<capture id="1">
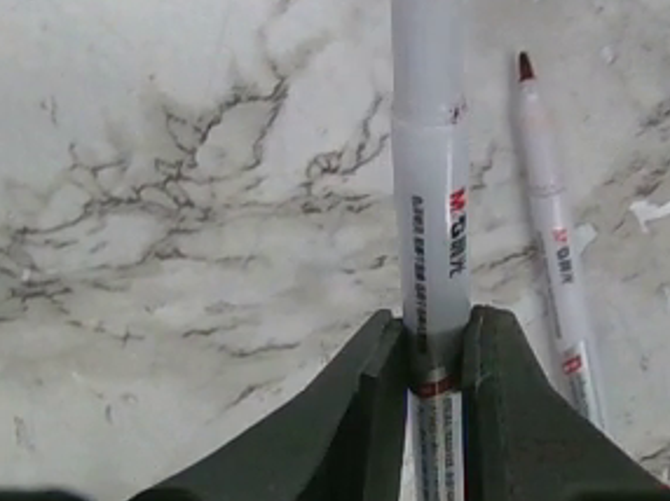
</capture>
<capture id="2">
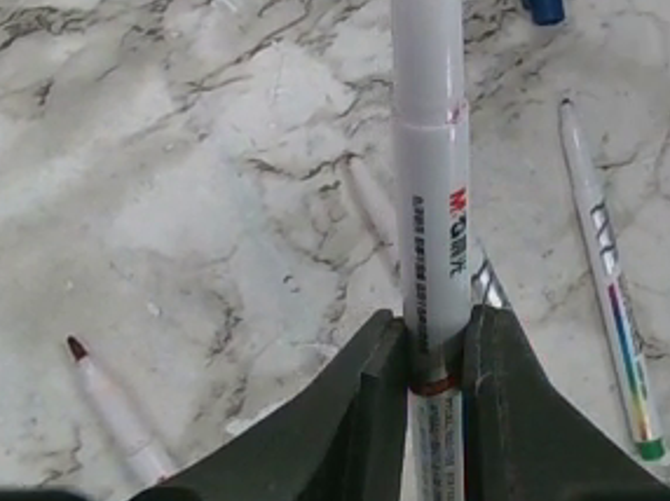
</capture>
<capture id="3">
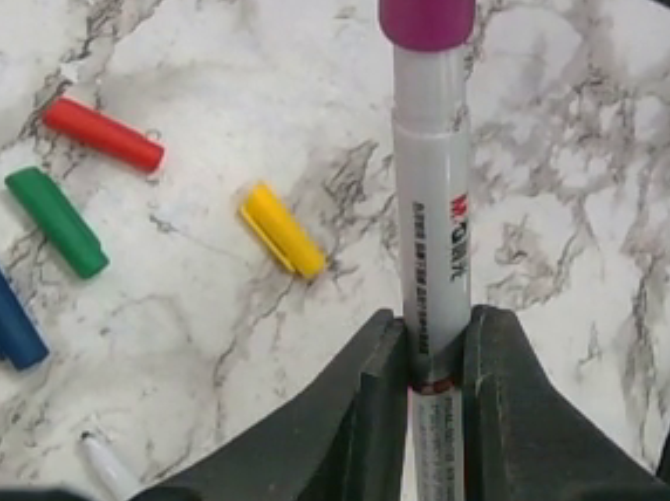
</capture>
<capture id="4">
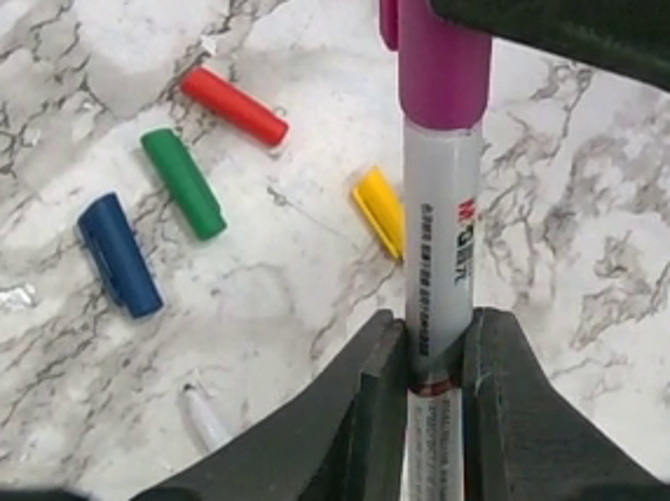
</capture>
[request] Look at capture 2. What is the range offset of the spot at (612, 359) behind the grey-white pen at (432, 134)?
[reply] Roughly 20.2 centimetres.
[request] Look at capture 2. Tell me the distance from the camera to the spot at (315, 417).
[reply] Maybe 10.0 centimetres.
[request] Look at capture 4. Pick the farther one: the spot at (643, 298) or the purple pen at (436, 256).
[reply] I'd go with the spot at (643, 298).
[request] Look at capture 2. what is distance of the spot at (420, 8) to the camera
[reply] Roughly 10.5 centimetres from the viewpoint.
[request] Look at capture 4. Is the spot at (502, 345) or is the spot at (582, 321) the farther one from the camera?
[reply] It's the spot at (582, 321).
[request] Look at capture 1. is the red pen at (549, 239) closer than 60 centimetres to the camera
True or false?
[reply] True
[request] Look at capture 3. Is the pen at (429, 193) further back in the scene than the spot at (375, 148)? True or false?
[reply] False
